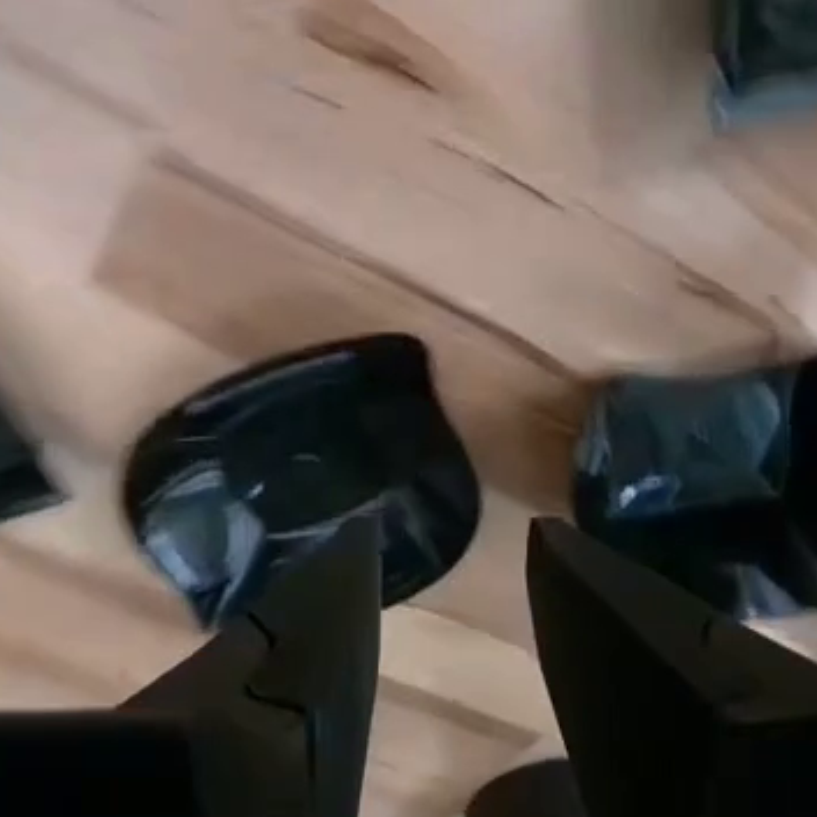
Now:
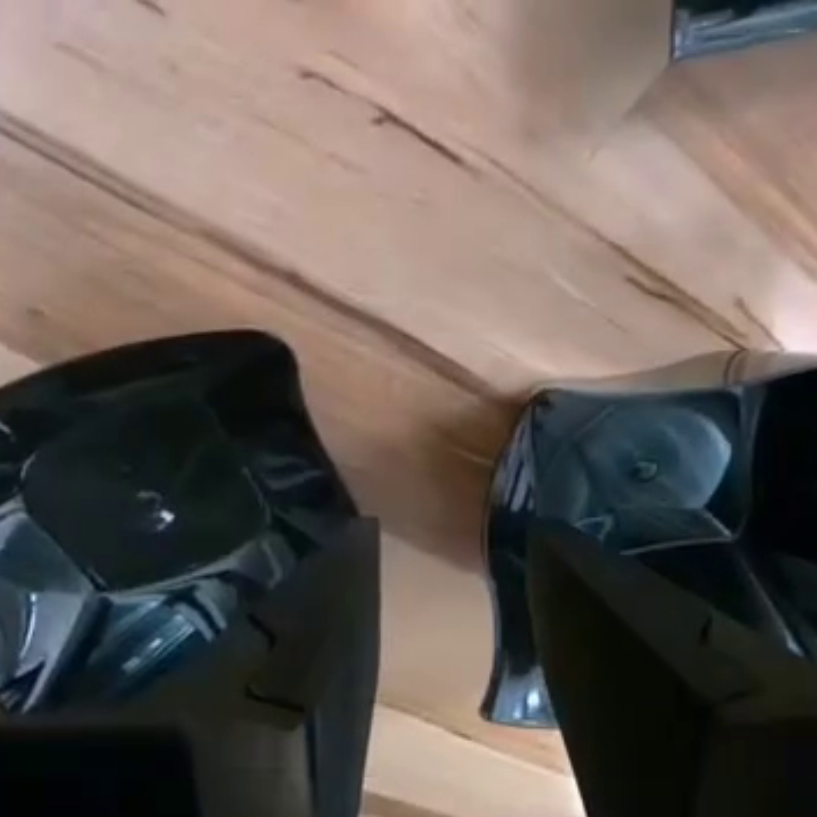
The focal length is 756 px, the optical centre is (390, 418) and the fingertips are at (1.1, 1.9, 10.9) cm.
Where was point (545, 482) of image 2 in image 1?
[616, 450]
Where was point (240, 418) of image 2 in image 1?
[385, 400]
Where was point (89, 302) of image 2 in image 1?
[277, 315]
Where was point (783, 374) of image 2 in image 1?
[808, 361]
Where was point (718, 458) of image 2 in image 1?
[756, 423]
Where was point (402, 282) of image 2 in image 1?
[508, 293]
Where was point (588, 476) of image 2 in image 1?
[653, 444]
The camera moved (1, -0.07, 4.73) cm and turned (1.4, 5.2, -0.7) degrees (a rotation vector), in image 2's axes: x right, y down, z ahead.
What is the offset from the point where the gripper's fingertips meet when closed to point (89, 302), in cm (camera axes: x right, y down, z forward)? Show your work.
In image 1: (277, 315)
Lens distortion: small
Corrected for the turn = (277, 315) rotated by (-1.4, -5.2, 0.7) degrees = (207, 330)
Disparity in x = 207 − 89 = 118 px
Pixels from centre = 207 − 390 = -183 px
Depth = (focal length × move right − pixels from centre × move ahead) / disparity = (756 × 1 − (-183) × 4.73) / 118 = (756 − (-865.59)) / 118 = 1621.59 / 118 = 13.7 cm
Right of the camera = (x − centre x) × depth / focal length = (89 − 390) × 13.7 / 756 = -5.5 cm
Down from the camera = (y − centre y) × depth / focal length = (302 − 418) × 13.7 / 756 = -2.1 cm
Offset = (right, down, depth) − fingertips = (-5.5, -2.1, 13.7) − (1.1, 1.9, 10.9) = (-6.6, -4.0, 2.8) cm
Between the fingers? no
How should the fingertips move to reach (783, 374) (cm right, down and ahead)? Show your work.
In image 1: (808, 361)
Lens distortion: small
Corrected for the turn = (808, 361) rotated by (-1.4, -5.2, 0.7) degrees = (722, 386)
Disparity in x = 722 − 783 = -61 px
Pixels from centre = 722 − 390 = 332 px
Depth = (focal length × move right − pixels from centre × move ahead) / disparity = (756 × 1 − 332 × 4.73) / (-61) = (756 − 1570.36) / (-61) = -814.36 / (-61) = 13.4 cm
Right of the camera = (x − centre x) × depth / focal length = (783 − 390) × 13.4 / 756 = 7.0 cm
Down from the camera = (y − centre y) × depth / focal length = (374 − 418) × 13.4 / 756 = -0.8 cm
Offset = (right, down, depth) − fingertips = (7.0, -0.8, 13.4) − (1.1, 1.9, 10.9) = (5.9, -2.7, 2.5) cm
Between the fingers? no
